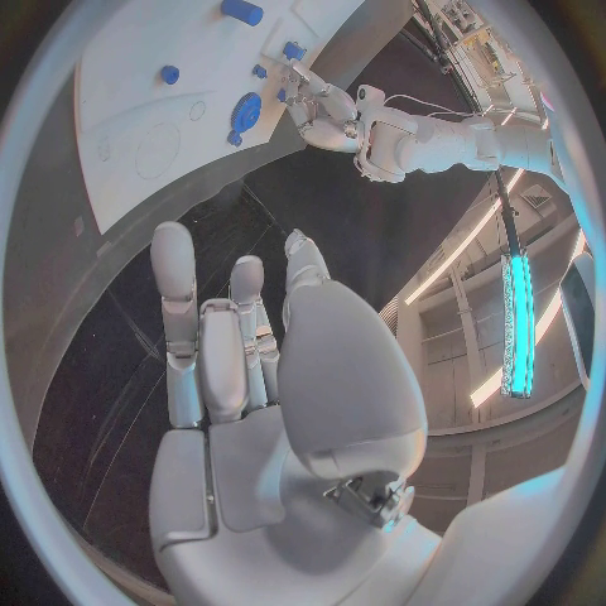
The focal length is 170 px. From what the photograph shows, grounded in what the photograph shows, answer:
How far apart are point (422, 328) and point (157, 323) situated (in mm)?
3128

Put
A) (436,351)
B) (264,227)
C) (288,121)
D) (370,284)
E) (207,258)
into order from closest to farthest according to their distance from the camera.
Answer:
(288,121) → (207,258) → (264,227) → (370,284) → (436,351)

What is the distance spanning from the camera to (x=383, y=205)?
3.017 feet

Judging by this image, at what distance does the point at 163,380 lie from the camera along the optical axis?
53.1cm

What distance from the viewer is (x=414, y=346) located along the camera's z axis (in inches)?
78.41

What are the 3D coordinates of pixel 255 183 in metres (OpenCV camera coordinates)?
(-0.239, -0.545, 0.864)

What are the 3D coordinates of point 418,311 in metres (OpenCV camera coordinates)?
(1.977, 0.110, 2.369)

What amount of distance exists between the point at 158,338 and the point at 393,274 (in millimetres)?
1451

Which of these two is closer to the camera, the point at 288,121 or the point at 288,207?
the point at 288,121

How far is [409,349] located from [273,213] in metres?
2.059

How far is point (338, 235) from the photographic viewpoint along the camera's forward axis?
1034 millimetres

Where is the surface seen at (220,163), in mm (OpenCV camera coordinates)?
(-150, -216, 268)

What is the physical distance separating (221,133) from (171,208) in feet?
0.432

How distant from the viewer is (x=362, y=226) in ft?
3.282

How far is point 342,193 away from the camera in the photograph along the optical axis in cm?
90.6

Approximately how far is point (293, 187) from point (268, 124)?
0.636 m

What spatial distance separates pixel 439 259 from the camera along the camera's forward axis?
2172mm

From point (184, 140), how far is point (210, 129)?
4.4 centimetres

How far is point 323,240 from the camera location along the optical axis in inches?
41.39

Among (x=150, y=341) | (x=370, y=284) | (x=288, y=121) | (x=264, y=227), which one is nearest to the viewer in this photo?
(x=288, y=121)

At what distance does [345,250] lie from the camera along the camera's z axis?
1083 mm

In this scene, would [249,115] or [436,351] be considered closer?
[249,115]

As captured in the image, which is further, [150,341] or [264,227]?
[264,227]
